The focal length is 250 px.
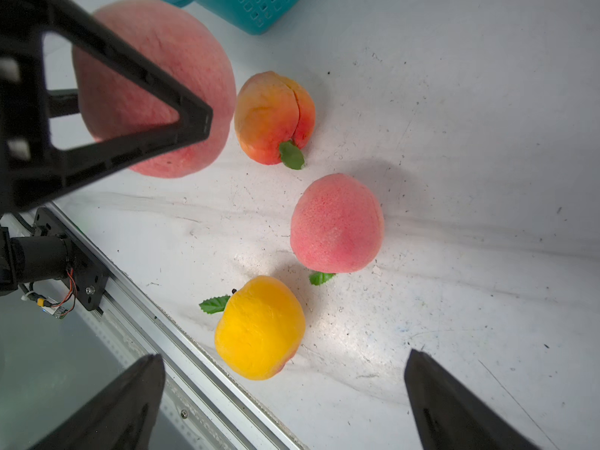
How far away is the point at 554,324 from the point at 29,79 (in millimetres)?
305

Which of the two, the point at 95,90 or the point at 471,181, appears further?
the point at 471,181

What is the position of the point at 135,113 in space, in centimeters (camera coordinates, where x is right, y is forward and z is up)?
(-6.9, 10.1, 4.4)

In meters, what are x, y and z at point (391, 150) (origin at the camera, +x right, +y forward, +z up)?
(0.078, 0.223, 0.060)

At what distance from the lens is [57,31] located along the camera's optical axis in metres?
0.072

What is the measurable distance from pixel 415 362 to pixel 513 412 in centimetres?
17.1

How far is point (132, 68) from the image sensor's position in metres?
0.088

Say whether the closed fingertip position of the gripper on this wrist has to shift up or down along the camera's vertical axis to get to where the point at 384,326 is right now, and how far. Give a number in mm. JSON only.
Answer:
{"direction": "down", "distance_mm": 32}

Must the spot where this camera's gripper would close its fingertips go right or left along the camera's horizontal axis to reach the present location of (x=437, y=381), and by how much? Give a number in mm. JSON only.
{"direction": "right", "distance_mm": 49}

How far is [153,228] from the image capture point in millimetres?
319

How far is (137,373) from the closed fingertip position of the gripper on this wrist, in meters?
0.050

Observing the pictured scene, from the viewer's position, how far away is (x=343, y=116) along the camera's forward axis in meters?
0.236

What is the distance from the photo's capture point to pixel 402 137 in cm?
22.0

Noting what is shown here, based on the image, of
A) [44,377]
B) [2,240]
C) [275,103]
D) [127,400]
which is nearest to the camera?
[127,400]

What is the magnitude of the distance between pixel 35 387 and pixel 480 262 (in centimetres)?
69.0

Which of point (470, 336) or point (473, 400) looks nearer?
point (473, 400)

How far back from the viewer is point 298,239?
0.186 metres

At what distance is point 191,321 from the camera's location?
298 millimetres

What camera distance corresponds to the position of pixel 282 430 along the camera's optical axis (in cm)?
25.9

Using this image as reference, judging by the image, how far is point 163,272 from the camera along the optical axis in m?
0.313

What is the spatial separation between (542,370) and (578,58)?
0.662 feet

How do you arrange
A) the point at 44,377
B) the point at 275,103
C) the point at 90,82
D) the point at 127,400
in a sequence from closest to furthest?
the point at 127,400, the point at 90,82, the point at 275,103, the point at 44,377

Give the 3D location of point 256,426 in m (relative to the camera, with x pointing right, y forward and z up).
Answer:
(-0.048, 0.269, -0.203)

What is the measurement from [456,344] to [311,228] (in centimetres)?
14.7

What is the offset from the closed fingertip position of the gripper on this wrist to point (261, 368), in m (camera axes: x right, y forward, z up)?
(-0.025, 0.100, -0.053)

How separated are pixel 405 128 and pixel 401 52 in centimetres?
6.0

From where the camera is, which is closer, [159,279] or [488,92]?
[488,92]
